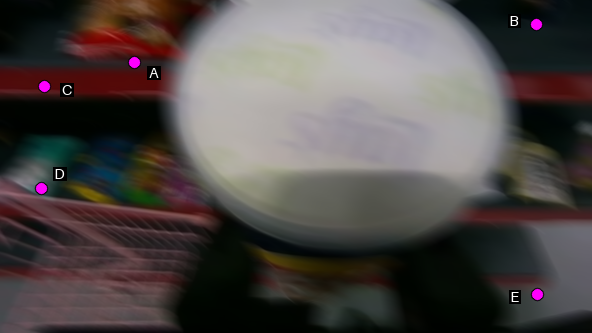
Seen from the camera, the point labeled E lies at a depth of 119.0 cm.
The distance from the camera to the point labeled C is 44.4 cm.
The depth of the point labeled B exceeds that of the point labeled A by 8.3 cm.
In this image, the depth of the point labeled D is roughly 76.8 cm.
